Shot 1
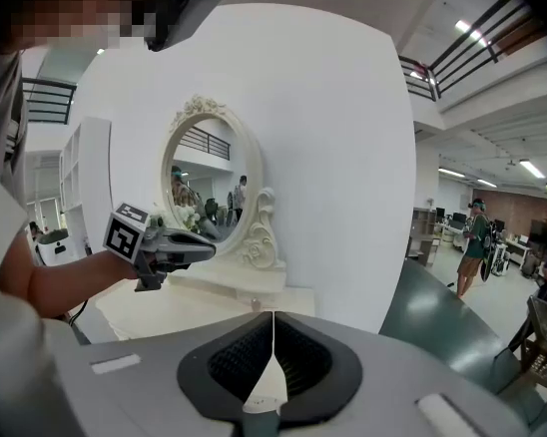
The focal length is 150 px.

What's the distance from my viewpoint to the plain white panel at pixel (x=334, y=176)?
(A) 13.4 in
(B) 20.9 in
(B) 20.9 in
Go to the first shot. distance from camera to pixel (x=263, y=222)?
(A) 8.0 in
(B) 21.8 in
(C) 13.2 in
(B) 21.8 in
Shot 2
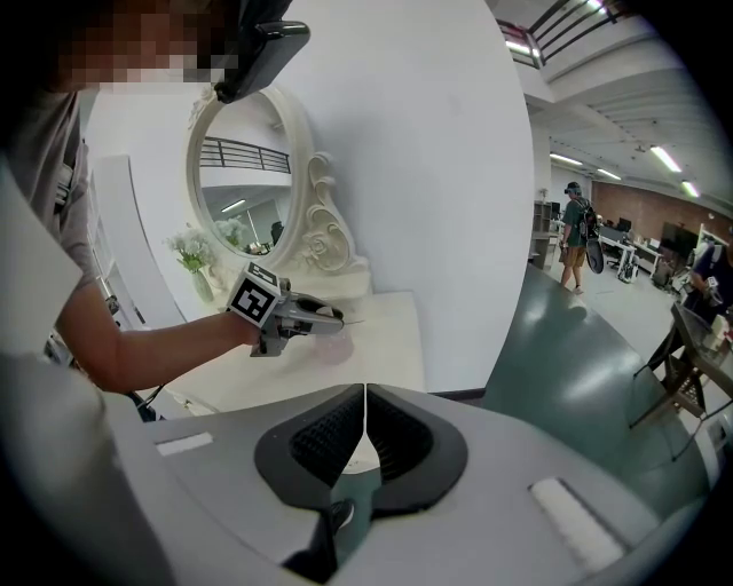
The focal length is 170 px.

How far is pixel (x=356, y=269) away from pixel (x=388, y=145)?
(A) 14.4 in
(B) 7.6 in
(A) 14.4 in
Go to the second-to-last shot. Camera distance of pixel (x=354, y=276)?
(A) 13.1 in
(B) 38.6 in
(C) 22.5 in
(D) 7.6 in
(C) 22.5 in
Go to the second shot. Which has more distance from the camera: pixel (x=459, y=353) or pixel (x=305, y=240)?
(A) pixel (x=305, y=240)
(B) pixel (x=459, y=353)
(B) pixel (x=459, y=353)
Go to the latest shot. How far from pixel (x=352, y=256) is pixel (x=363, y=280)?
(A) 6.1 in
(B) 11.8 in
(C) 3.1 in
(C) 3.1 in
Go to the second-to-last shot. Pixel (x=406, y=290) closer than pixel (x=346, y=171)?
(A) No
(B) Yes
(A) No
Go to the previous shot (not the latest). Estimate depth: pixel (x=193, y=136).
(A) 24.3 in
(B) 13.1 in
(A) 24.3 in
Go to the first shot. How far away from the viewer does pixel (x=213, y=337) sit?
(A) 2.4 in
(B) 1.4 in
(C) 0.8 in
(A) 2.4 in
